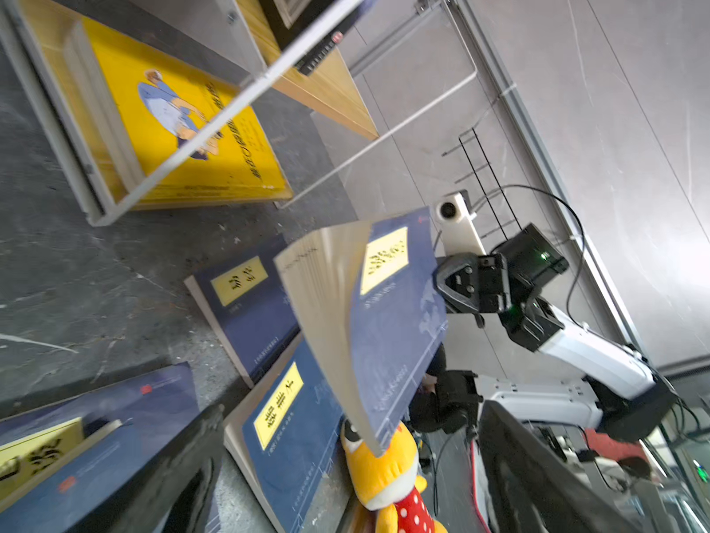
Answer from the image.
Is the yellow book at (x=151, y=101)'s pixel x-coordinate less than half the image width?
yes
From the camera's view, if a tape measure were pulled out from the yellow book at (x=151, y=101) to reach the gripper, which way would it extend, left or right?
right
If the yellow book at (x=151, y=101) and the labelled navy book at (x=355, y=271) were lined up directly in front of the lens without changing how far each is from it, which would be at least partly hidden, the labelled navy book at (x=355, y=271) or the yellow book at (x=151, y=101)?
the yellow book
